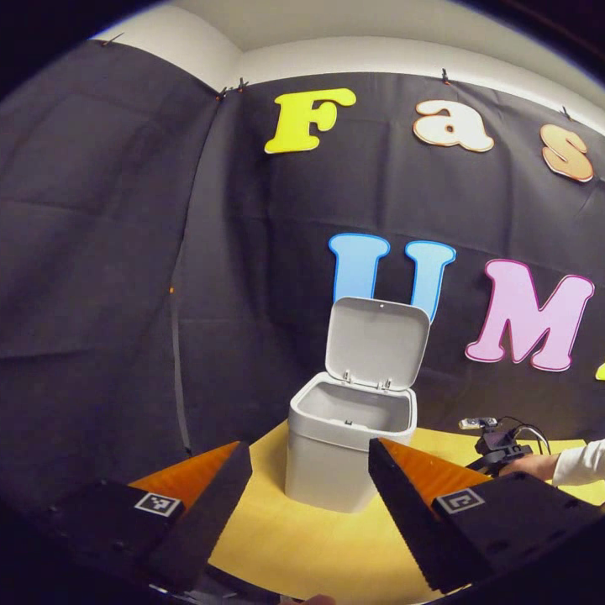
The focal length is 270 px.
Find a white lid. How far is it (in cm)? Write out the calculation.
Position in the image: (379, 328)
Endpoints: (328, 334), (424, 351)
Apparent span = √((424 − 328)² + (351 − 334)²) = 97 px
True span ≈ 19.4 cm
Distance = focal length × true span ÷ apparent span = 270 × 19.4 ÷ 97 = 54.0 cm
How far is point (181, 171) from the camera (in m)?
0.671
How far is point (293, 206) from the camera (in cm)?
71.9
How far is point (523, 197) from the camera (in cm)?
48.6
